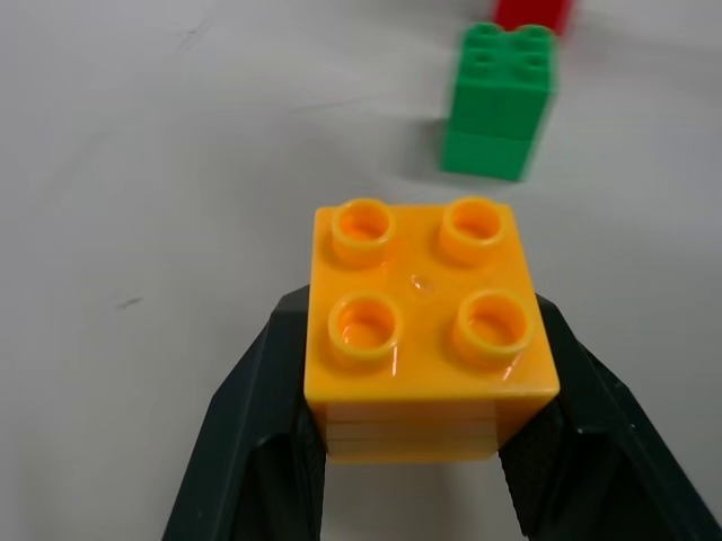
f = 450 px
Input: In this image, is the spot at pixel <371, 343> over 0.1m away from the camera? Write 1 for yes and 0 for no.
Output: 0
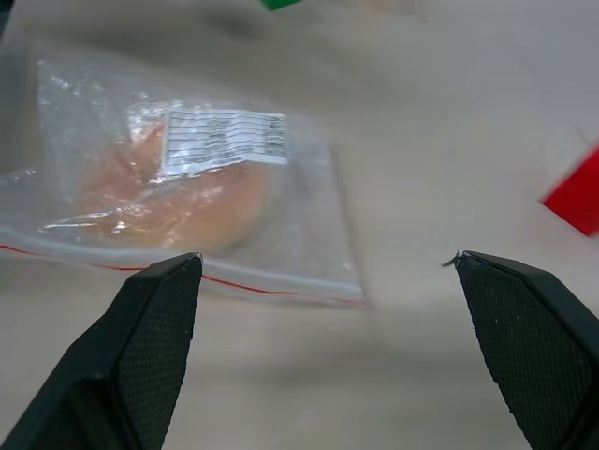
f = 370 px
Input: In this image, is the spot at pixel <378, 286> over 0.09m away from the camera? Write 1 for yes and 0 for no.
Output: 1
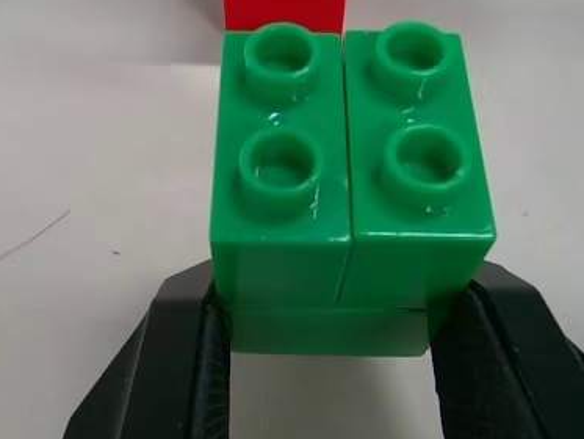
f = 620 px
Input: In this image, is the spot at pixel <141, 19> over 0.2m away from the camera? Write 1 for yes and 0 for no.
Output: 0
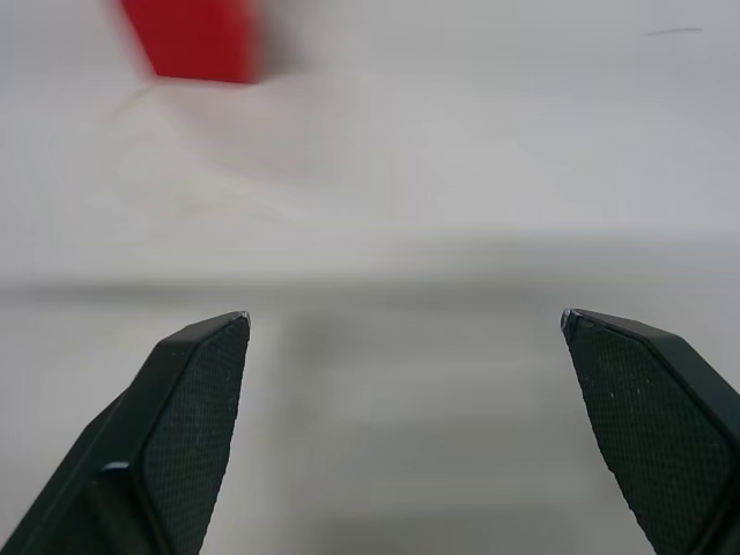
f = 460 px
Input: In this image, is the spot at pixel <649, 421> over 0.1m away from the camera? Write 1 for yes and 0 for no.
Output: 0
